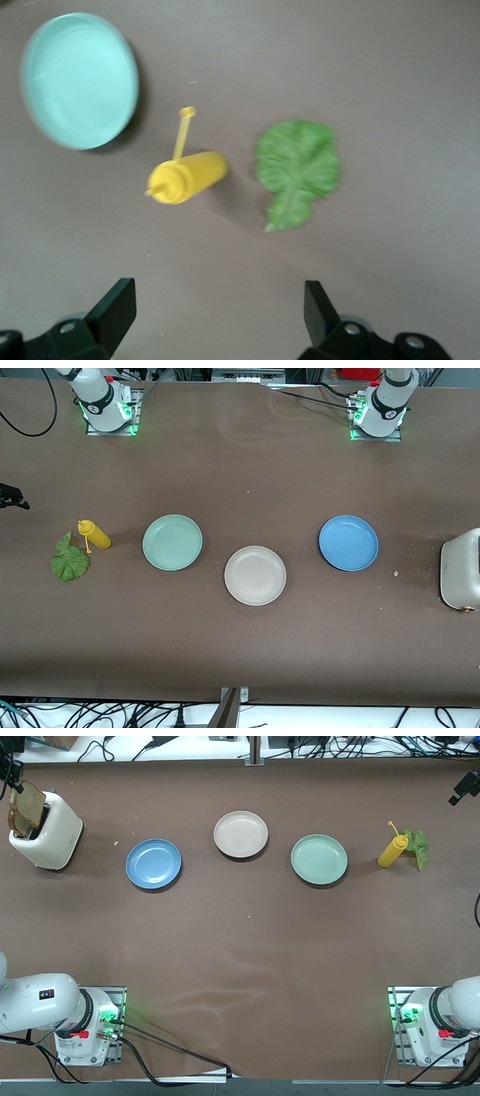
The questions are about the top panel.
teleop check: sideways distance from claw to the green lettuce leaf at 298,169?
right by 92 mm
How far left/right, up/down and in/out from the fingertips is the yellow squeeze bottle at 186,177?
left by 47 mm / up by 47 mm / forward by 152 mm
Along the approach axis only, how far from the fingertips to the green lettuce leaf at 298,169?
roughly 252 mm
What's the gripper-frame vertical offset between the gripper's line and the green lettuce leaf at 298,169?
up by 48 mm
